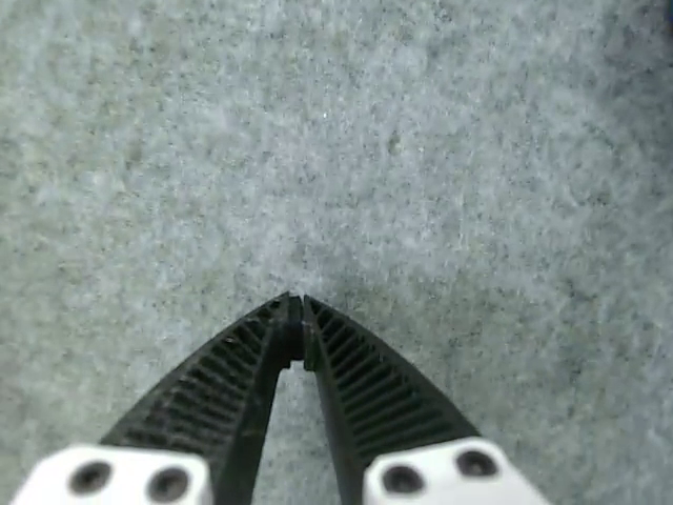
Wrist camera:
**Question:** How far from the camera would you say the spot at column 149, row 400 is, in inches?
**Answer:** Its depth is about 3.6 in.

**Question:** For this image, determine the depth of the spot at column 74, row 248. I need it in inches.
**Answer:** 5.7 in from the camera.

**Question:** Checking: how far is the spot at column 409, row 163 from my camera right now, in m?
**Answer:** It's 0.142 m away.

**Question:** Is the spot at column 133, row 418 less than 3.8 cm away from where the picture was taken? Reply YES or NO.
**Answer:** NO

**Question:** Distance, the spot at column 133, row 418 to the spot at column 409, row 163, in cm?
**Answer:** Somewhere around 9.8 cm.

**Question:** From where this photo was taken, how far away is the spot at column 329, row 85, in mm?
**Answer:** It's roughly 145 mm from the lens.

